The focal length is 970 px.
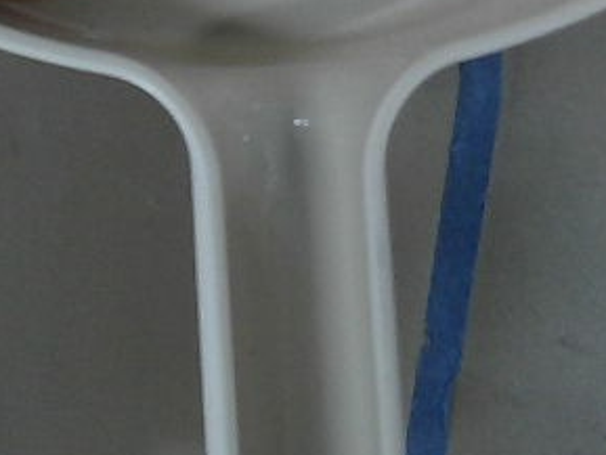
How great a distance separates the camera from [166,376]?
0.738ft

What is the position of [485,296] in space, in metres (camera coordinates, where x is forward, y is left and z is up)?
(0.233, -0.043, -0.016)

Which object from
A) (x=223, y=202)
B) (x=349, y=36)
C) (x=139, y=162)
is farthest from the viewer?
(x=139, y=162)

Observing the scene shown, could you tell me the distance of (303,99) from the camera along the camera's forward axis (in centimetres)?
15.3

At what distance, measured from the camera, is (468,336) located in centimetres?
23.3

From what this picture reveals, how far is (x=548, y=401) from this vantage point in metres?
0.237

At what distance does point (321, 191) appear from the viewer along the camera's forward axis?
0.496 feet

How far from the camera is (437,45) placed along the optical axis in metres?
0.162

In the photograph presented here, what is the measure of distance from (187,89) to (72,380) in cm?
9.8

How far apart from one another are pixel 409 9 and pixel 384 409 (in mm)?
95

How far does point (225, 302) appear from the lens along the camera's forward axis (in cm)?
14.6

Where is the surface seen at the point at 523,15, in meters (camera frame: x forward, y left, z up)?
(0.174, -0.038, 0.037)

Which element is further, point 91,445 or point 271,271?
point 91,445

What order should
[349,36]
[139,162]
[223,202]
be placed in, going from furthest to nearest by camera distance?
[139,162] → [349,36] → [223,202]

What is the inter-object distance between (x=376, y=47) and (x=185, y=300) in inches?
3.19

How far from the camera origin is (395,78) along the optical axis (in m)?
0.152

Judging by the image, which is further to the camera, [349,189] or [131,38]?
[131,38]

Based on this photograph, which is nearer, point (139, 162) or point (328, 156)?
point (328, 156)

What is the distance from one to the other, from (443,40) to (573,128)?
79 millimetres

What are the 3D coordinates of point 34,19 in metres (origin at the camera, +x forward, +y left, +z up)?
(0.192, 0.053, 0.041)

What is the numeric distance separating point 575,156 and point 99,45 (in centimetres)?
11.3

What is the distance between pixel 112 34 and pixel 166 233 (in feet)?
0.158

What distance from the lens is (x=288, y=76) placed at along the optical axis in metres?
0.156
